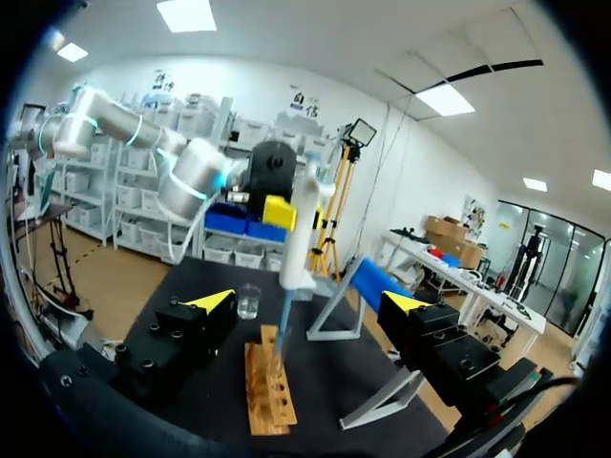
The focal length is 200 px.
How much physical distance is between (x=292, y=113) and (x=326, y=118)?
432 millimetres

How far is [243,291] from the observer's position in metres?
0.532

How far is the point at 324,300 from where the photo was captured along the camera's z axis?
0.723m

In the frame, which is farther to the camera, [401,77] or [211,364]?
[401,77]

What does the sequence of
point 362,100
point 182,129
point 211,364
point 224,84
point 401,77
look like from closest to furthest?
point 211,364 → point 182,129 → point 401,77 → point 224,84 → point 362,100

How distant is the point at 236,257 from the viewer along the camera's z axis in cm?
191.7

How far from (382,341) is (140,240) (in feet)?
9.156

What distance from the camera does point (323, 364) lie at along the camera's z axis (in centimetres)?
41.1

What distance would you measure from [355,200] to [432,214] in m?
1.670

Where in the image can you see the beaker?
[248,301]

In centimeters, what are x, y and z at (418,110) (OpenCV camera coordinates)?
(158.0, -164.3, 227.4)

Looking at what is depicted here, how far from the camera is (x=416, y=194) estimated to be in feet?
9.651

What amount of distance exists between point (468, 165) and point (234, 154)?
437.4cm

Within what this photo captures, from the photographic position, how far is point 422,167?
285.5cm

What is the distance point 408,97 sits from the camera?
2055mm

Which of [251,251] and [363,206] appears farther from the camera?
[363,206]

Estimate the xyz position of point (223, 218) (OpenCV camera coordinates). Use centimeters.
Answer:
(-80.2, -4.1, 176.7)

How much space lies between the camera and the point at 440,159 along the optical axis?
114.95 inches
